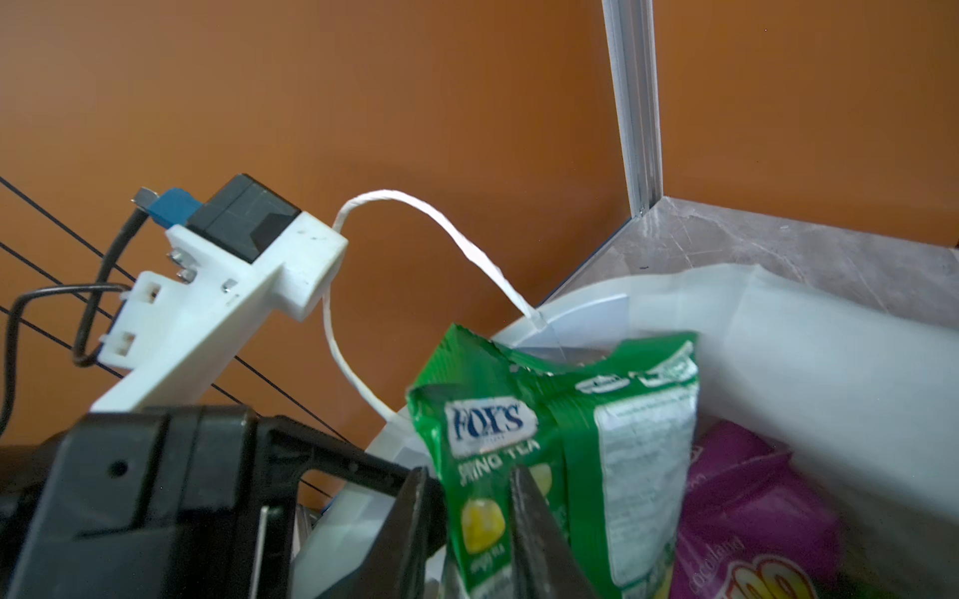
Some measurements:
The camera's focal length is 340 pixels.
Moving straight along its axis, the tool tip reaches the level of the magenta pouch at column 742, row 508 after 4.7 centimetres.
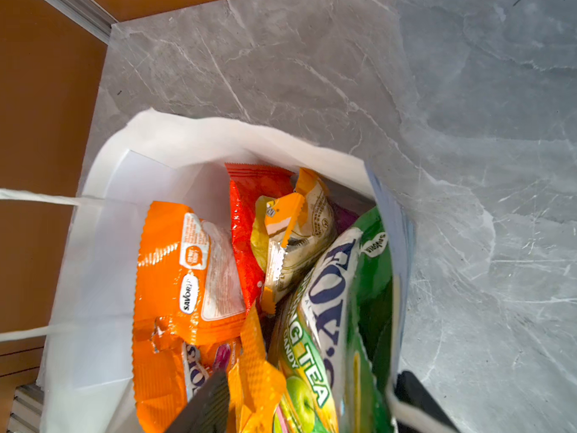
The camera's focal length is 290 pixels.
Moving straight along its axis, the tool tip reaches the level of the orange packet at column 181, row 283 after 6.8 centimetres.
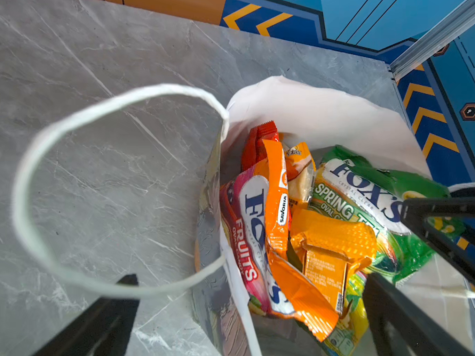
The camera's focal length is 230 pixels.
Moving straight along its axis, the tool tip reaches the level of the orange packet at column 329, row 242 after 8.7 centimetres.
